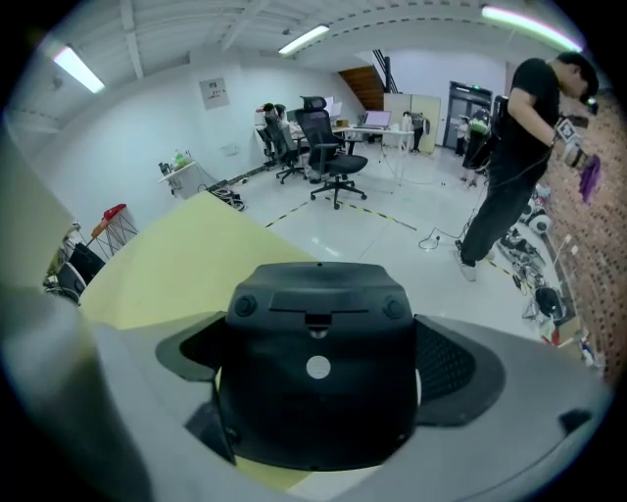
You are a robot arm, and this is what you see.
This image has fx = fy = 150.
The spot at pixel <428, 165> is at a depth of 8.4 feet.
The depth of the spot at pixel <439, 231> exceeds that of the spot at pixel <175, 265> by 3.1 feet.
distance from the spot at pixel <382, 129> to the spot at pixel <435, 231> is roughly 4.1 feet
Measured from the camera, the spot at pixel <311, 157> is 4.8 feet away.
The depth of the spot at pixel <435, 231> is 3.8 feet.
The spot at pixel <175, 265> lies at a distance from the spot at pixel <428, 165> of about 13.4 feet.
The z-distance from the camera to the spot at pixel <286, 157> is 7.0 feet.
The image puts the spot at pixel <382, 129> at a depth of 4.3 feet.
